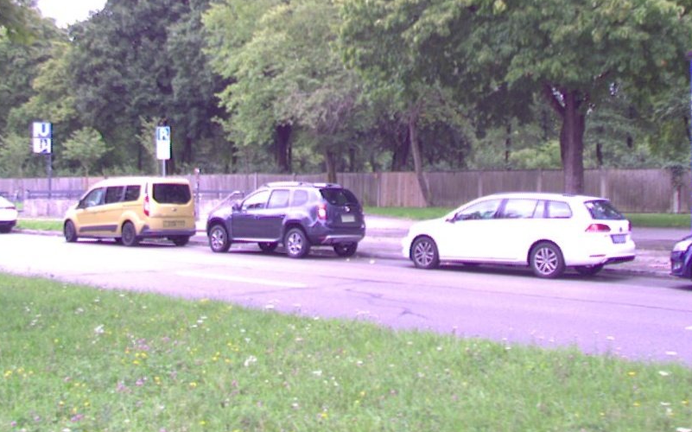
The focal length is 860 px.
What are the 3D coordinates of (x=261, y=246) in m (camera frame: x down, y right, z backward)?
(0.67, -1.91, -19.75)

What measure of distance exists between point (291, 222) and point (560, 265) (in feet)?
22.0

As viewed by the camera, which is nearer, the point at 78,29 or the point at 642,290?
the point at 642,290

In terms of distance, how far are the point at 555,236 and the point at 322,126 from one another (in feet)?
69.8

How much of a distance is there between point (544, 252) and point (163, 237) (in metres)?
11.4

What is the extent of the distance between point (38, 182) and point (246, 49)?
31.5 metres

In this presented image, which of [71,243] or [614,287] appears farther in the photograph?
[71,243]

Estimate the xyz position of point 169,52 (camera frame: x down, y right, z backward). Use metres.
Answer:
(-11.21, -12.38, -60.54)

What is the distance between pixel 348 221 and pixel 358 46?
5663 mm

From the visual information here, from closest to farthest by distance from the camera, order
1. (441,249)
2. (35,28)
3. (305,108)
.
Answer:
(35,28) → (441,249) → (305,108)

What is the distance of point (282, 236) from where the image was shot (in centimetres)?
1957

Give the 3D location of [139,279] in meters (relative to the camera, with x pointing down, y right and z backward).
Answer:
(1.03, -3.49, -14.82)

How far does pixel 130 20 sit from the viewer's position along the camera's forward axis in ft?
201

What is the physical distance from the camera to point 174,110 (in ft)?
201

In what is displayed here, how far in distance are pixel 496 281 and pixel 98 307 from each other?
8112 mm

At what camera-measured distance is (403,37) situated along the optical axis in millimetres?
21118

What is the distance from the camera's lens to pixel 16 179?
232 feet

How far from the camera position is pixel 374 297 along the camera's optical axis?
12.2 meters

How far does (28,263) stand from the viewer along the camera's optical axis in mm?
18576

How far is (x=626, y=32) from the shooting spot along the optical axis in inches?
737

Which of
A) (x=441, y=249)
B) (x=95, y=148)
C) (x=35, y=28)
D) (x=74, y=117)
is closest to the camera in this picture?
(x=35, y=28)

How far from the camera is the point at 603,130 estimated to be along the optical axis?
56127 millimetres

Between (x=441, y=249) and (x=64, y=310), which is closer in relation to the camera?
(x=64, y=310)
